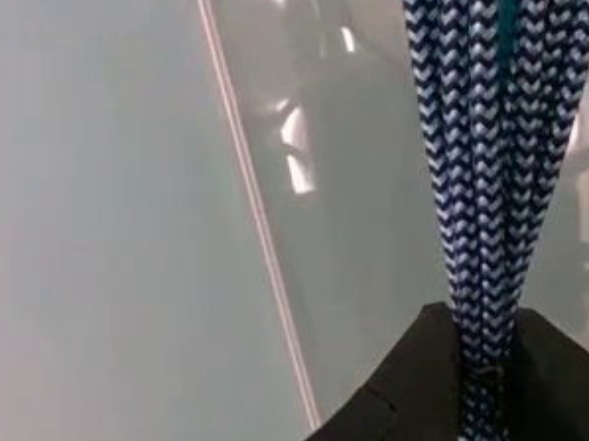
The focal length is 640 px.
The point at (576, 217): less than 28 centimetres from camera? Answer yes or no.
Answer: Yes
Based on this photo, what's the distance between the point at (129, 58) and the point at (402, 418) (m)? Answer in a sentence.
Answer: The Euclidean distance from the point at (129, 58) to the point at (402, 418) measures 0.105 metres.
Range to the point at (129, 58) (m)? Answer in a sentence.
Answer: In camera coordinates, the point at (129, 58) has a depth of 0.143 metres.
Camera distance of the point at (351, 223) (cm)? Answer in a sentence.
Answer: In this image, the depth of the point at (351, 223) is roughly 13.9 centimetres.
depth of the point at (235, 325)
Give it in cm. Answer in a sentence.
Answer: Measured from the camera, the point at (235, 325) is 15.1 centimetres away.
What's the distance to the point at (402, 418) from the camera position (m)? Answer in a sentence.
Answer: Along the camera's viewing axis, the point at (402, 418) is 0.066 metres out.
